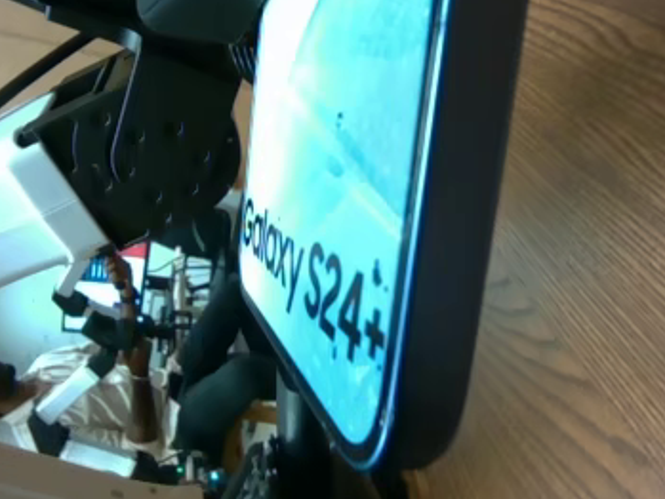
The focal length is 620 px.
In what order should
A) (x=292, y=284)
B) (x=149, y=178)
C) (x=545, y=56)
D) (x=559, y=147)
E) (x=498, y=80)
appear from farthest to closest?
1. (x=545, y=56)
2. (x=559, y=147)
3. (x=149, y=178)
4. (x=292, y=284)
5. (x=498, y=80)

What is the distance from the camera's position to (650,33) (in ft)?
1.00

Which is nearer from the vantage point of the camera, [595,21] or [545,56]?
[595,21]

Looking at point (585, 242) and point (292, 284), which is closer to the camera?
point (292, 284)

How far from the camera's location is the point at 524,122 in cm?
39.8

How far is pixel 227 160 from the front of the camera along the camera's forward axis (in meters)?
0.23

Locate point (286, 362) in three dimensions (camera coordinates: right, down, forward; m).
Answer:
(-0.006, 0.015, 0.083)

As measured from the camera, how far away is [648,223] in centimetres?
29.2

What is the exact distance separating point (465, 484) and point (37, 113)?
1.108 ft

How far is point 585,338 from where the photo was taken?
0.32 meters

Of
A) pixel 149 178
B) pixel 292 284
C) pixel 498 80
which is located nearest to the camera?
pixel 498 80

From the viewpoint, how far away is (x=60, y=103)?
0.23 m

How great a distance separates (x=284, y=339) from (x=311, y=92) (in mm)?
33

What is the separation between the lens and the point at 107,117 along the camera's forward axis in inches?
8.43

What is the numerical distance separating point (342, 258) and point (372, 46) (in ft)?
0.07

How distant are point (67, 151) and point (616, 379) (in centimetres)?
26.2

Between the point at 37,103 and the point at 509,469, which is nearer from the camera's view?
the point at 37,103

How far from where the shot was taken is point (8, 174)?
0.723ft

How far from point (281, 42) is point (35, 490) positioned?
332 millimetres

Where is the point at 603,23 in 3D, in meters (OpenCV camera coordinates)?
(0.148, -0.124, 0.339)

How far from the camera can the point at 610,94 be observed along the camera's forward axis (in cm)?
32.7

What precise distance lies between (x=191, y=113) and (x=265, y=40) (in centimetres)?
11.8

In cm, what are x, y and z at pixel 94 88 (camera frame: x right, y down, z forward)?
(-8.7, -5.9, 22.4)
